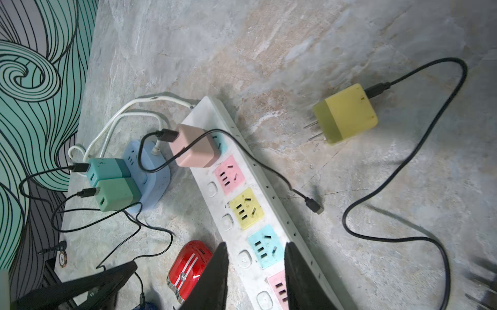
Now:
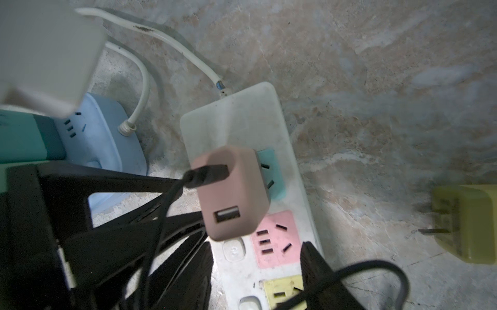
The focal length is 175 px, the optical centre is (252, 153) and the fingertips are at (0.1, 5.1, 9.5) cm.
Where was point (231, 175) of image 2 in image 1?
[180, 135]
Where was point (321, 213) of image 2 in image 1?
[262, 157]
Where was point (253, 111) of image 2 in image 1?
[204, 111]
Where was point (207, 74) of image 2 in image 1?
[184, 105]
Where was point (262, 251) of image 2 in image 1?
[224, 184]
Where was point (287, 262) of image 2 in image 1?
[237, 185]
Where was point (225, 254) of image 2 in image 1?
[207, 193]
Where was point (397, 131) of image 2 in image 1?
[287, 89]
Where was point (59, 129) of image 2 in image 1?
[126, 163]
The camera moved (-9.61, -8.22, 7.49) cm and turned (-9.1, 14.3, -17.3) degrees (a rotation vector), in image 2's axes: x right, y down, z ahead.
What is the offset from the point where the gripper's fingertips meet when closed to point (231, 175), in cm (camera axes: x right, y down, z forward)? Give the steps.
Same point in image 1: (180, 135)
Lens distortion: small
With the camera's turn undone = (180, 135) rotated by (9.1, -14.3, 17.3) degrees = (133, 69)
Disparity in y = 69 - 175 = -106 px
Pixels from centre = 69 - 153 = -84 px
Depth = (focal length × move down - pixels from centre × move ahead) / disparity = (175 × (-8.22) - (-84) × 7.49) / (-106) = (-1438.5 - (-629.16)) / (-106) = -809.34 / (-106) = 7.6 cm
Right of the camera = (x - centre x) × depth / focal length = (231 - 252) × 7.6 / 175 = -0.9 cm
Down from the camera = (y - centre y) × depth / focal length = (175 - 153) × 7.6 / 175 = 1.0 cm
From the fingertips = (right, down, depth) - fingertips = (-0.9, 1.0, 7.6) - (0.1, 5.1, 9.5) = (-1.0, -4.1, -1.9) cm
Between the fingers? no
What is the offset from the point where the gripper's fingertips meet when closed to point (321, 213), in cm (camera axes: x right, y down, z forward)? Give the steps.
Same point in image 1: (262, 157)
Lens distortion: small
With the camera's turn undone = (262, 157) rotated by (9.1, -14.3, 17.3) degrees = (221, 125)
Disparity in x = 221 - 321 = -100 px
Pixels from centre = 221 - 252 = -31 px
Depth = (focal length × move right - pixels from centre × move ahead) / disparity = (175 × (-9.61) - (-31) × 7.49) / (-100) = (-1681.75 - (-232.19)) / (-100) = -1449.56 / (-100) = 14.5 cm
Right of the camera ≈ 5.7 cm
Down from the camera ≈ 4.7 cm
From the fingertips = (right, down, depth) - fingertips = (5.7, 4.7, 14.5) - (0.1, 5.1, 9.5) = (5.6, -0.4, 5.0) cm
Between the fingers? no
